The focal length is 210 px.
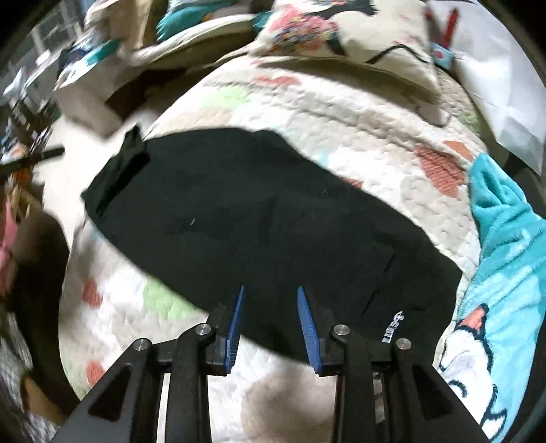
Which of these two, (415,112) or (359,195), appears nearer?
(359,195)

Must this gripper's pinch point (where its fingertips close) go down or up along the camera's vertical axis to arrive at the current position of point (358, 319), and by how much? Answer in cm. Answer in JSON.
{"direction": "down", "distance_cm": 3.6}

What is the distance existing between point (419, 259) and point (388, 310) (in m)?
0.062

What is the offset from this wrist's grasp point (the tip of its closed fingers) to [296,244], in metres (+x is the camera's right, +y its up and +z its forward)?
(0.024, 0.028, 0.062)

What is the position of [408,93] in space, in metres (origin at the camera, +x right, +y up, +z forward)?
(0.290, 0.295, 0.287)

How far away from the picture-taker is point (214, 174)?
241 millimetres

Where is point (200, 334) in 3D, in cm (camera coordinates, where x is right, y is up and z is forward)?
(-2.7, -3.9, 7.3)

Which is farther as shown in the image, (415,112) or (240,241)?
(415,112)

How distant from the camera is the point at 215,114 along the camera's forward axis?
0.292 meters

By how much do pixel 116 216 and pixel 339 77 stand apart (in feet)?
1.518

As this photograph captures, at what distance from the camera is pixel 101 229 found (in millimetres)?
227

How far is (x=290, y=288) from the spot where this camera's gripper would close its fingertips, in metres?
0.048

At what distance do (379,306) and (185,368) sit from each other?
6.46 inches

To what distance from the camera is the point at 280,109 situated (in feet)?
0.958

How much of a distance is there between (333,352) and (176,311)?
174 mm

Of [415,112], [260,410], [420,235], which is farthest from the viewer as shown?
[415,112]

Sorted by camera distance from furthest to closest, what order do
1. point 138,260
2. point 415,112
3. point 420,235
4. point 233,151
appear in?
point 415,112
point 233,151
point 138,260
point 420,235

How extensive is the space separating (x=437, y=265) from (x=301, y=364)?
17.0 cm

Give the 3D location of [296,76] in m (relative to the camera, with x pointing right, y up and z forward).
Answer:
(0.054, 0.313, 0.324)

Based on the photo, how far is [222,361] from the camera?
64mm

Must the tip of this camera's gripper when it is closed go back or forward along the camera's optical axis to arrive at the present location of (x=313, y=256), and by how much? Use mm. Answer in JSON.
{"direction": "forward", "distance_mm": 54}

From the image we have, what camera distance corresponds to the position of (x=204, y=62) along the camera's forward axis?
18.58 inches

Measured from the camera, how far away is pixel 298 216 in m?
0.201

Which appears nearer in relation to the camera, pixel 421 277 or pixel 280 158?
pixel 421 277

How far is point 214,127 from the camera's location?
0.267 m

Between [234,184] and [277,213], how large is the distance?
0.067 meters

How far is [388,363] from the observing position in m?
0.061
